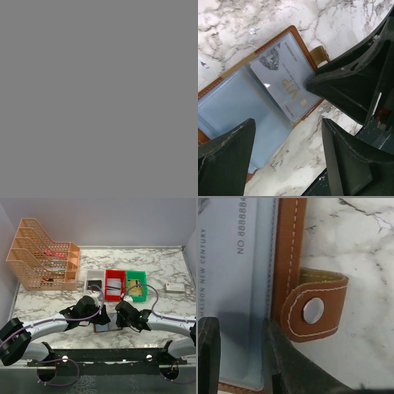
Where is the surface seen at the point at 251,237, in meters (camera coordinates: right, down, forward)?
(-0.017, -0.022, 0.138)

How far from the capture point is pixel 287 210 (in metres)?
0.14

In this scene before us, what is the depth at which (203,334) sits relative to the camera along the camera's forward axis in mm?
120

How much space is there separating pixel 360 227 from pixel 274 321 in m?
0.05

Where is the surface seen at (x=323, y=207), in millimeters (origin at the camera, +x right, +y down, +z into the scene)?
(10, -35, 145)

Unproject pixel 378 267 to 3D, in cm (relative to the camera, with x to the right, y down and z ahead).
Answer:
(3.2, -1.1, 15.1)

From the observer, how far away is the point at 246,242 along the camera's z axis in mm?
139

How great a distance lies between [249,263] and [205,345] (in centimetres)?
4.3

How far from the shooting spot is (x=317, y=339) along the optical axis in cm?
15.2

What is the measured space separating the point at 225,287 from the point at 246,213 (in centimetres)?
3.2

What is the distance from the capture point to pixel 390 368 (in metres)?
0.17

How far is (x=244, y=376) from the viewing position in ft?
0.53

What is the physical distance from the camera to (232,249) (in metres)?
0.14

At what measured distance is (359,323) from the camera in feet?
0.53

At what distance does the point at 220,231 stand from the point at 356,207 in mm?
54

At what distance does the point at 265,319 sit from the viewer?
0.14 metres

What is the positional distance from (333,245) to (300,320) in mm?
33
